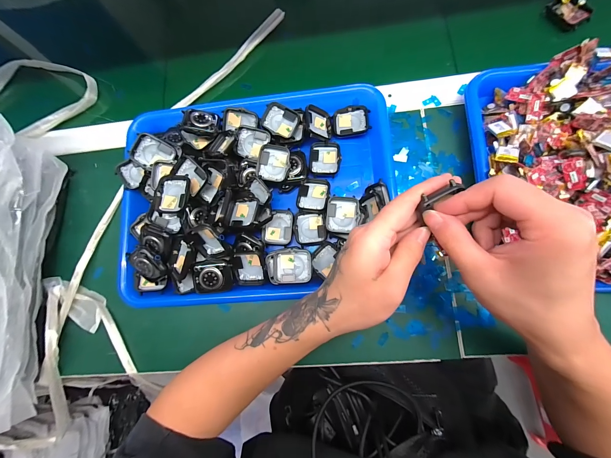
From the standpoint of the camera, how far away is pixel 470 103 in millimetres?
295

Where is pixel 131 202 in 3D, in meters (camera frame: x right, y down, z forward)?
(-0.218, -0.033, 0.322)

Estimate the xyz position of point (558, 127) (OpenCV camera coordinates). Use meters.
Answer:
(0.267, -0.107, 0.270)

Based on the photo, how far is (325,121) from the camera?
1.097 ft

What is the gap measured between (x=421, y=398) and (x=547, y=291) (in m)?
0.274

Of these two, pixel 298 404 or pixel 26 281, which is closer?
pixel 26 281

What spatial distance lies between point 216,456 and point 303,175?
33.4 cm

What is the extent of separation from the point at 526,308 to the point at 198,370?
27.4 centimetres

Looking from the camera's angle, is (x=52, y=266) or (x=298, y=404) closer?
(x=52, y=266)

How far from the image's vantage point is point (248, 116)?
1.087ft

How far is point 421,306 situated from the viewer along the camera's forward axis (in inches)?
11.56

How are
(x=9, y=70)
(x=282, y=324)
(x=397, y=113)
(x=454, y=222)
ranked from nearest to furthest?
(x=454, y=222)
(x=282, y=324)
(x=397, y=113)
(x=9, y=70)

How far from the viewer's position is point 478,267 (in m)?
0.175

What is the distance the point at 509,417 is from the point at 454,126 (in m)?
0.437

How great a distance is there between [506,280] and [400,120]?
24.0 centimetres

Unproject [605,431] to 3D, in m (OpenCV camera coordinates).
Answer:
(0.240, 0.162, 0.206)

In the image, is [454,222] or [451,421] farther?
[451,421]

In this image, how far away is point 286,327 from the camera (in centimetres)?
22.3

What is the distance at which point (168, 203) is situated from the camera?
28.6 centimetres

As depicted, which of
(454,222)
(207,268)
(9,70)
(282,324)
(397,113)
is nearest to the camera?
(454,222)

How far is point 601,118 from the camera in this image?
0.252 meters

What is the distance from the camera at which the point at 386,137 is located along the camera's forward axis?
30.0cm

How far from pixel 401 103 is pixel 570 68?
0.166 metres
